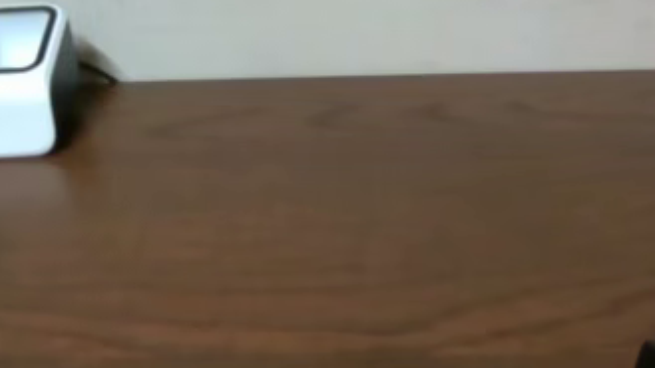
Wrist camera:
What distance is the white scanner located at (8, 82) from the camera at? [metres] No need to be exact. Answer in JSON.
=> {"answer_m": 0.45}
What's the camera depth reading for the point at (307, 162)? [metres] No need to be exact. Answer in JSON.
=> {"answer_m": 0.47}
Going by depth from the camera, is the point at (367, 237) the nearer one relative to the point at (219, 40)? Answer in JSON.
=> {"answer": true}
